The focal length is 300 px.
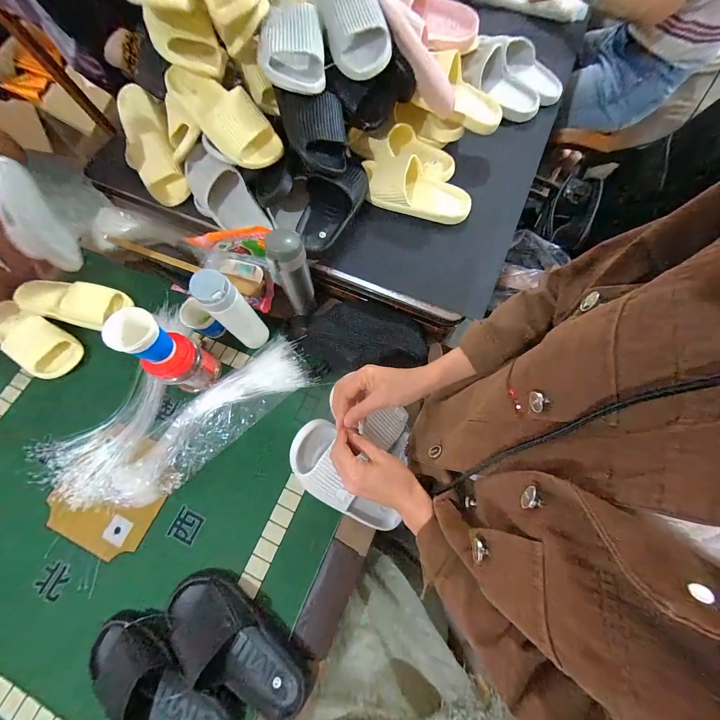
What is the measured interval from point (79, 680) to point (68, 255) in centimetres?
78.1

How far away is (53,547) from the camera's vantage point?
0.584m

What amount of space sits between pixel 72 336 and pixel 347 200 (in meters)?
0.705

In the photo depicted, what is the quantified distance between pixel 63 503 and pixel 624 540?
859mm

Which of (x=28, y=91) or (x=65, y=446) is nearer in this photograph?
(x=65, y=446)

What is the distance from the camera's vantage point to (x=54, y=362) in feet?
2.216

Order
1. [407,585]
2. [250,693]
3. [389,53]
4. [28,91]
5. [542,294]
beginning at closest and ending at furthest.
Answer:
[542,294] < [250,693] < [389,53] < [407,585] < [28,91]

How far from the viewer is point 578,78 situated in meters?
0.995

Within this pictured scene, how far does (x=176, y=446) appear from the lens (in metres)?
0.607

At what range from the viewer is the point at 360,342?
0.656 metres

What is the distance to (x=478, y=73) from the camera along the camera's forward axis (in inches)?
30.31

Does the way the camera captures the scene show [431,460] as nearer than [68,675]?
Yes

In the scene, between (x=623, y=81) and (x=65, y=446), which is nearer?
(x=65, y=446)

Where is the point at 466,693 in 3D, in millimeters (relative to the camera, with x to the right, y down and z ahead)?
(195, 610, 554)

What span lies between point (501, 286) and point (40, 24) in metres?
1.603

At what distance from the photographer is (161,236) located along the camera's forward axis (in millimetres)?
808

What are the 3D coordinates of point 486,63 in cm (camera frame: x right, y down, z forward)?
(31.4, -73.5, 75.0)

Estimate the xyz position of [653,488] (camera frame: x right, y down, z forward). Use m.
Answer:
(0.153, 0.066, 0.157)

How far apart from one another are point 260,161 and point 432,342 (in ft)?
1.705

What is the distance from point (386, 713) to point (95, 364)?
3.105ft

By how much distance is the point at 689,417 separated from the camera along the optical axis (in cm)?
15.4

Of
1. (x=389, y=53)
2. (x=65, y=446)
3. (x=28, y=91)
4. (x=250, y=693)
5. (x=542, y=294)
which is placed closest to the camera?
(x=542, y=294)

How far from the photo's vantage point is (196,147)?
62.9 cm
